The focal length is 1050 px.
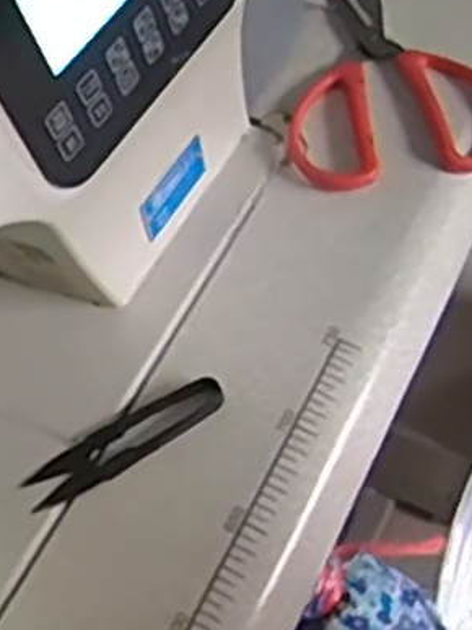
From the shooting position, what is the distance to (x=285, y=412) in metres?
0.513

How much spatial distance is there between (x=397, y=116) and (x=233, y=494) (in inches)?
9.52

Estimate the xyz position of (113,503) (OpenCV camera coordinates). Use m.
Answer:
(-0.055, 0.085, 0.497)

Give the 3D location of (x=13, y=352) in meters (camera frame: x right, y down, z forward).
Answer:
(-0.114, 0.018, 0.558)

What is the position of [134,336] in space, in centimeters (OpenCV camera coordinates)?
(-5.2, 1.0, 55.4)

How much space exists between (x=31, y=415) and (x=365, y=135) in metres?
0.237

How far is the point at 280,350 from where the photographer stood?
0.532m

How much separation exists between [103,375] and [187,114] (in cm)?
14.4

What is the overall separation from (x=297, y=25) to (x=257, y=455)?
0.284 meters

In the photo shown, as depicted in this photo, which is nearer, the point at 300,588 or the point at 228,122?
the point at 300,588

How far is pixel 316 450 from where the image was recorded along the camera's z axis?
50.6 centimetres

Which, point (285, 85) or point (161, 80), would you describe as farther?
point (285, 85)

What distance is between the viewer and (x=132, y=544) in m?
0.490

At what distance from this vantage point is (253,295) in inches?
21.75

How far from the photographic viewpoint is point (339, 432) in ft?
1.678

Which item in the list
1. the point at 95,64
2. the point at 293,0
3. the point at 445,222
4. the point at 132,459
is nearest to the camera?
the point at 95,64

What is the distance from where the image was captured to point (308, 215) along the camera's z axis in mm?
573

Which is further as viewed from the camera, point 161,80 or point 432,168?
point 432,168

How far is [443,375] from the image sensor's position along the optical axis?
136.6 cm

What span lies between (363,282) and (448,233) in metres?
0.058

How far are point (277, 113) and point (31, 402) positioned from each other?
0.729 ft

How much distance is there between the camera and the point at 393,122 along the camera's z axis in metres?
0.596

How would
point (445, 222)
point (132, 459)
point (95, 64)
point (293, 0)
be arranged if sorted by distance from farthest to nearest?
point (293, 0)
point (445, 222)
point (132, 459)
point (95, 64)
